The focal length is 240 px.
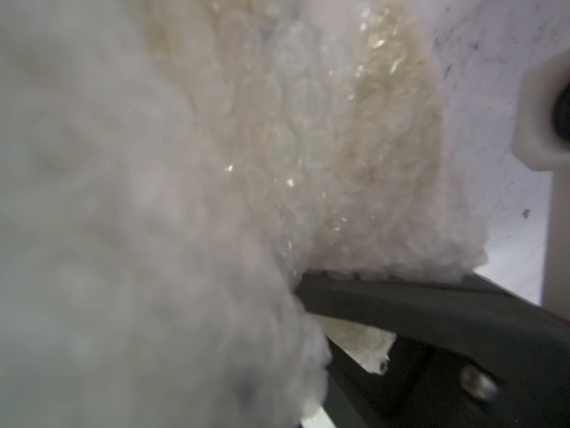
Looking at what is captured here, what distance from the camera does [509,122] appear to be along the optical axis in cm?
13.2

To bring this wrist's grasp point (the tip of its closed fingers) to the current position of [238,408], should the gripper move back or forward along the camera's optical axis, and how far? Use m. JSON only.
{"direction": "back", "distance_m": 0.035}

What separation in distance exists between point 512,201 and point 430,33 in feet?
0.434

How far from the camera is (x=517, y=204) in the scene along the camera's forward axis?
0.173 metres

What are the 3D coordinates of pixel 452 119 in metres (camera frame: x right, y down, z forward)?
(0.071, -0.038, 0.111)

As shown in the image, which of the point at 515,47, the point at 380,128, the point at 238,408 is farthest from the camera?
the point at 515,47

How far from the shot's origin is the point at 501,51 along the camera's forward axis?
11.0cm

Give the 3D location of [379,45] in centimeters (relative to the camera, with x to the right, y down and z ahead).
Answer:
(3.1, -5.2, 8.2)

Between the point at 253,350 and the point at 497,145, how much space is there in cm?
15.3

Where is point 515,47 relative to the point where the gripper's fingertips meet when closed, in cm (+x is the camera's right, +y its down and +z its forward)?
(10.9, -11.7, 1.8)

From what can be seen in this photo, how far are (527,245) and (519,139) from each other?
0.362 ft

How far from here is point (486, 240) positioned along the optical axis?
170 mm

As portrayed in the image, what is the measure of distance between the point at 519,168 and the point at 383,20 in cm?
13.4

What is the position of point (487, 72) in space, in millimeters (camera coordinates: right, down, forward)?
(86, -57, 111)

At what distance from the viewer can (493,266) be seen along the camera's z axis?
198 mm

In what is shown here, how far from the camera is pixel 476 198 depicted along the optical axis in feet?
0.486

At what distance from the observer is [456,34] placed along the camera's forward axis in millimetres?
94

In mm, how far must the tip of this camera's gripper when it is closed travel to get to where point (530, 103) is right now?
173

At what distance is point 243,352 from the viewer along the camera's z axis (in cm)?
7.4

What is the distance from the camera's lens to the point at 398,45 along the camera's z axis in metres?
0.085

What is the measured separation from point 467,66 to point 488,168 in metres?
0.061

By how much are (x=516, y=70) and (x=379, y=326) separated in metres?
0.126

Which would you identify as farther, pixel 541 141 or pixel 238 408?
pixel 541 141

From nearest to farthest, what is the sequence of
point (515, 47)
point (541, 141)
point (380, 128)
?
point (380, 128)
point (515, 47)
point (541, 141)

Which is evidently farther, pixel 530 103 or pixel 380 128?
pixel 530 103
